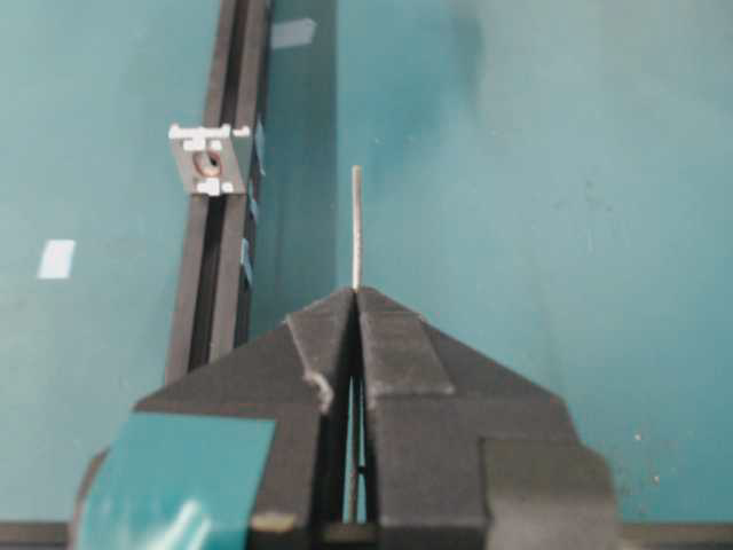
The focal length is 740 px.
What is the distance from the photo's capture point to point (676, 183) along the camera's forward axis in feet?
0.954

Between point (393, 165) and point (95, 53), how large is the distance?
157 mm

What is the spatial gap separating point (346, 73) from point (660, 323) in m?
0.172

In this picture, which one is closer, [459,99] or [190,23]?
[459,99]

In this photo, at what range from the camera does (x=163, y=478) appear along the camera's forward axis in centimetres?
6.7

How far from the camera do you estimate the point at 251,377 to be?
0.089 metres

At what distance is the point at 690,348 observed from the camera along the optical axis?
25.0cm

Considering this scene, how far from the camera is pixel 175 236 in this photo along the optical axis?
28.4cm

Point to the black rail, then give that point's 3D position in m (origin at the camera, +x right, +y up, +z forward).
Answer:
(219,229), at (-0.047, 0.019, 0.247)

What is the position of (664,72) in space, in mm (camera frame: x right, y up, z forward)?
(133, 93, 326)

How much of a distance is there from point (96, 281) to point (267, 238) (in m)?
0.064

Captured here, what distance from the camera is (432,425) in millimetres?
78

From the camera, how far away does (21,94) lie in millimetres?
335

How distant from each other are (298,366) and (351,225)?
19.4 centimetres

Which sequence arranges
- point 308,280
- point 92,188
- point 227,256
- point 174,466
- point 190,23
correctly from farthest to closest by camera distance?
point 190,23, point 92,188, point 308,280, point 227,256, point 174,466

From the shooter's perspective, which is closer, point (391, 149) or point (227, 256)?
point (227, 256)

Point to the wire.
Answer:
(356,227)

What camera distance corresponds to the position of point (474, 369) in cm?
9.5

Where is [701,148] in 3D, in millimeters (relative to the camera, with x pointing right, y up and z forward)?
(137, 56, 300)

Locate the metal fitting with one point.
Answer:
(209, 158)
